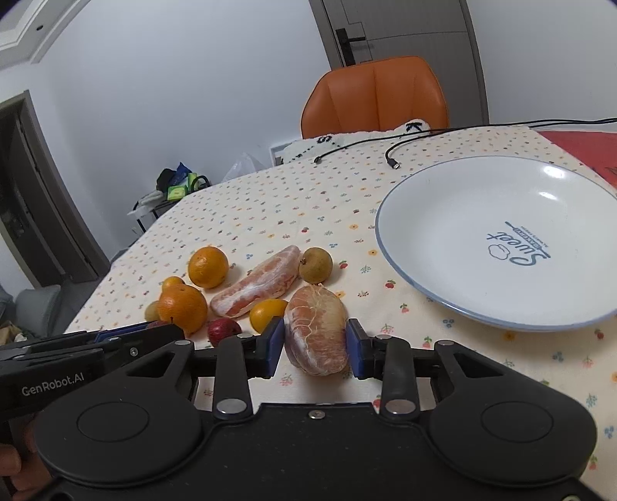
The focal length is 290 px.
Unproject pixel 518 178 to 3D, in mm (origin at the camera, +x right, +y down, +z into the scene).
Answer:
(186, -70, 214)

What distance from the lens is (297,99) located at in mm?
1507

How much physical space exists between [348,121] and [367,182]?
60.6cm

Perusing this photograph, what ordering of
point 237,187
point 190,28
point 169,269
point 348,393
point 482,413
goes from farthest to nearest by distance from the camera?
point 190,28 > point 237,187 > point 169,269 > point 348,393 > point 482,413

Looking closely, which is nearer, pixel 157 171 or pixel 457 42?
pixel 457 42

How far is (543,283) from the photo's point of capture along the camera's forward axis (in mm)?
144

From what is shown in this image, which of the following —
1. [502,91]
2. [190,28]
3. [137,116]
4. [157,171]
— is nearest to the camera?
[502,91]

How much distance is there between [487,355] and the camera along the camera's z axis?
0.13 metres

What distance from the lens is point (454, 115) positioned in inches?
56.20

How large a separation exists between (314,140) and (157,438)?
2.905ft

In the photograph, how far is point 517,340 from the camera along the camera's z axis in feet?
0.42

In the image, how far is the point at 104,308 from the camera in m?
0.29

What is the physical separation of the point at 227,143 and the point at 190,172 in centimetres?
35.9

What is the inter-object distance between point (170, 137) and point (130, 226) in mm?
990

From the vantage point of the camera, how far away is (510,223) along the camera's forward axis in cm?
19.9

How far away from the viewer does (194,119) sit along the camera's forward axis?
1608 mm

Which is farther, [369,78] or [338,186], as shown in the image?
[369,78]

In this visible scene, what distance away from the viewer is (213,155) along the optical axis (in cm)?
175.5

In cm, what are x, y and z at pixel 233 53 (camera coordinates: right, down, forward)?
(-49.8, -118.3, 134.6)

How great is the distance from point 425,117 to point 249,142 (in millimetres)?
1277

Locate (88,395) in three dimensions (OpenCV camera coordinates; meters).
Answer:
(-0.055, 0.034, 0.047)

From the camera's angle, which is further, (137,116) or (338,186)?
(137,116)

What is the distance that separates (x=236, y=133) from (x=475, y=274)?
1785 mm
